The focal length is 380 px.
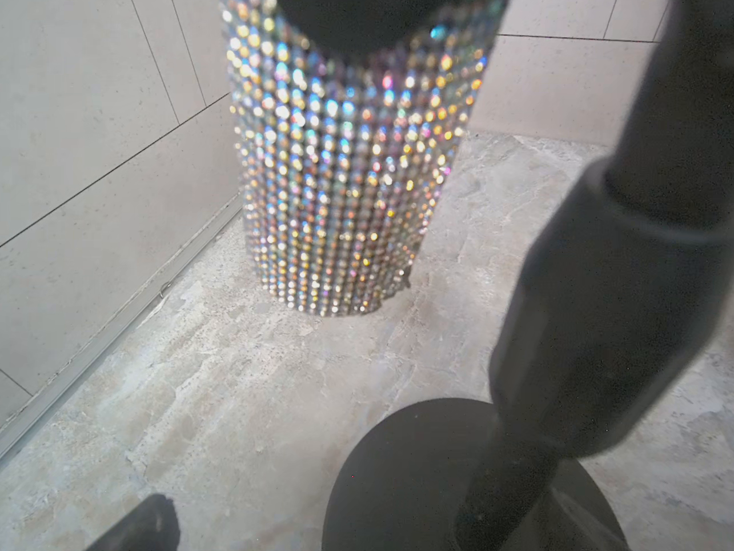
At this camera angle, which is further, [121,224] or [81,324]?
[121,224]

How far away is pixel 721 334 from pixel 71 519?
33.3cm

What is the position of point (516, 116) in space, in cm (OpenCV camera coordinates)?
(15.1, -15.0, 39.7)

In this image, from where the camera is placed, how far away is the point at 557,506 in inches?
3.31

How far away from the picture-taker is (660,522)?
0.151 m

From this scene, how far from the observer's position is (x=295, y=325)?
23.0 cm

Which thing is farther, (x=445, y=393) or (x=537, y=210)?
(x=537, y=210)

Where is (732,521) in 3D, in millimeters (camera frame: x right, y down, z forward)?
(144, 91, 150)

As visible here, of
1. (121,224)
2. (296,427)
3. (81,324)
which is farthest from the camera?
(121,224)

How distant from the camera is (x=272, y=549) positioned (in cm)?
15.1

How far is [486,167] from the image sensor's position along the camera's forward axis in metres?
0.336

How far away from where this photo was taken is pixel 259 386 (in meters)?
0.203

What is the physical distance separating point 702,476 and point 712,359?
65mm

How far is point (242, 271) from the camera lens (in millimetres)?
269

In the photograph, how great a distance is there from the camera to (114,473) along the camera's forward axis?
0.176 metres

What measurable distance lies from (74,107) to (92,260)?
3.60 inches

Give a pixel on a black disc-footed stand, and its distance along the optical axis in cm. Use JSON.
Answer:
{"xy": [420, 494], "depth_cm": 14.8}

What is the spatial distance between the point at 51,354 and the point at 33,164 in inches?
4.34
